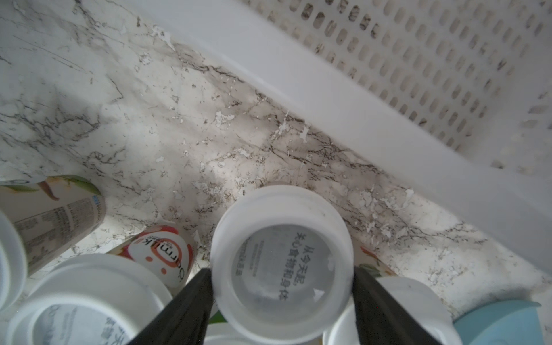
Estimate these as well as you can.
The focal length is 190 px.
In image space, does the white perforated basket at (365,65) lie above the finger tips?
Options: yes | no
yes
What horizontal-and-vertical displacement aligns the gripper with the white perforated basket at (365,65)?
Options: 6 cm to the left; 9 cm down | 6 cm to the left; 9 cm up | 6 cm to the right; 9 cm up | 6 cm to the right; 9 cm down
6 cm to the right; 9 cm up
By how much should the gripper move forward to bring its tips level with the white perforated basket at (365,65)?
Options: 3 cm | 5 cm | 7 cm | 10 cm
10 cm
